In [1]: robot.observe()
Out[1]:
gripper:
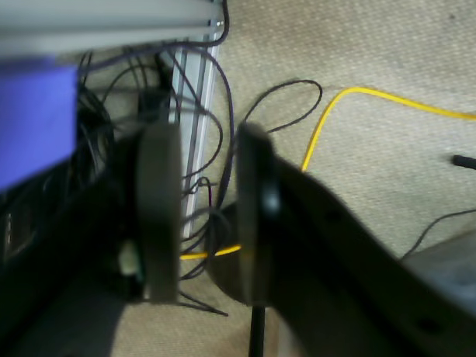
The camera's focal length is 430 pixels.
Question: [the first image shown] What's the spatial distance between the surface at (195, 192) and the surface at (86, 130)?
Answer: approximately 21.1 cm

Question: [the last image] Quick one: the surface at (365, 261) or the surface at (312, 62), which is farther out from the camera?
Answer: the surface at (312, 62)

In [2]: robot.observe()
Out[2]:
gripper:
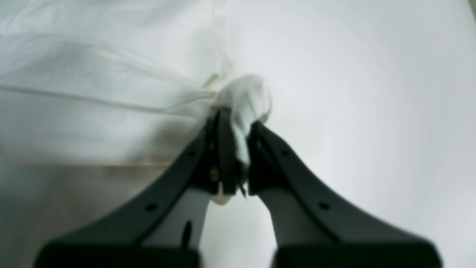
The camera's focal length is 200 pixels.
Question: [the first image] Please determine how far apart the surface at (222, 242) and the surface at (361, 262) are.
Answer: approximately 66.1 cm

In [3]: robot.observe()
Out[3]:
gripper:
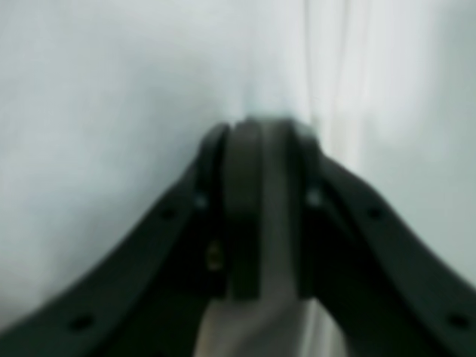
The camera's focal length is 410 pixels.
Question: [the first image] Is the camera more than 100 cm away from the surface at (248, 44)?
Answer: nope

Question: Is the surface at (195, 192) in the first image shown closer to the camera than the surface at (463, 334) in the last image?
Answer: nope

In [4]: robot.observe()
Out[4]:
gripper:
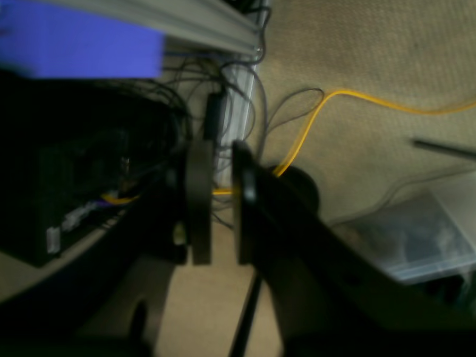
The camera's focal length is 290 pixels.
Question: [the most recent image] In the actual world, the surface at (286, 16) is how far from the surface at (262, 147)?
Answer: approximately 31.1 cm

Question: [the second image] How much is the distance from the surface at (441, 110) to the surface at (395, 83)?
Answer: approximately 8.3 cm

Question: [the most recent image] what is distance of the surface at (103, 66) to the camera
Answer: approximately 19.7 cm

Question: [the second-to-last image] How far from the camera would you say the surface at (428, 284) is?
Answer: approximately 6.2 cm

